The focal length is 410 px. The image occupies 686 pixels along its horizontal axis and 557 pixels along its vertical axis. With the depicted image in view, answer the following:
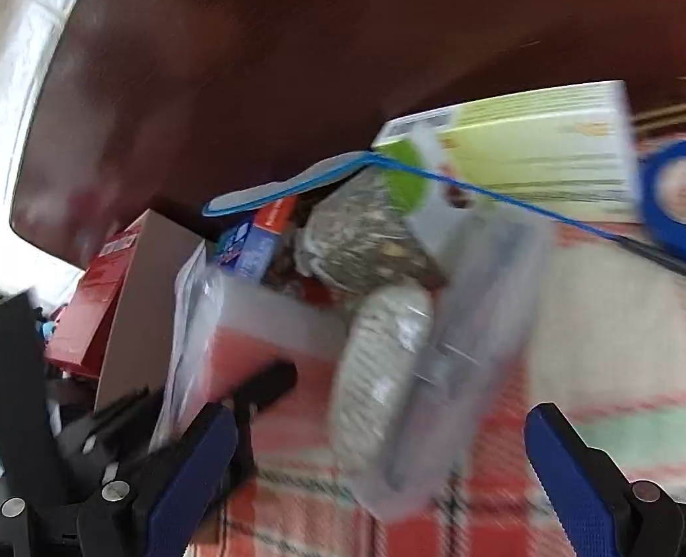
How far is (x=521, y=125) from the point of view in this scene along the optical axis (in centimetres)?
13.9

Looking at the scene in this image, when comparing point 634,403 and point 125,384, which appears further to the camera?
point 125,384

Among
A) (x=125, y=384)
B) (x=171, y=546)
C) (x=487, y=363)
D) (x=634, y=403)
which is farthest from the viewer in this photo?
(x=125, y=384)

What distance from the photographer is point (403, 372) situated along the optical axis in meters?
0.15

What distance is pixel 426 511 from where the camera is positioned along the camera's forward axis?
174 millimetres

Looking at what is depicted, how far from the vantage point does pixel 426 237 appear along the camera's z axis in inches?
7.24

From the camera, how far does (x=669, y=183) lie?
0.13 m

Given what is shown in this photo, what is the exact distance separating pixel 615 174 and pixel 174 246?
0.30m

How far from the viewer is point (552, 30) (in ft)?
0.44

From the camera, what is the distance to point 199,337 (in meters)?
0.16

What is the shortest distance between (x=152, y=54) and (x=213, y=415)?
0.19 meters

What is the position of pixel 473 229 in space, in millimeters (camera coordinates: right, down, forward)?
(60, -23, 184)

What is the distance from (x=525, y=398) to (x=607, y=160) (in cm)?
10.7

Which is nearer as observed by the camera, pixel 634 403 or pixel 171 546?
pixel 171 546

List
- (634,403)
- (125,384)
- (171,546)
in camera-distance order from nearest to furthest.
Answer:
(171,546), (634,403), (125,384)

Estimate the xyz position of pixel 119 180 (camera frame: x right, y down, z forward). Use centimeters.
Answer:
(-18.0, -7.9, 28.7)

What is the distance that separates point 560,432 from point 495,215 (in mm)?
122

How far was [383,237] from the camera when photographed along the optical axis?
0.19m

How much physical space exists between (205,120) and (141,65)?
0.05 meters

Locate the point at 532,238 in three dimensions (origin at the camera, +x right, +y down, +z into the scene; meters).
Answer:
(0.086, -0.019, 0.173)

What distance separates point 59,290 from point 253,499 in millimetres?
584

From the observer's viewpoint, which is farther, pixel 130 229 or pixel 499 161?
pixel 130 229

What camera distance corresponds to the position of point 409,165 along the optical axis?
0.17 meters
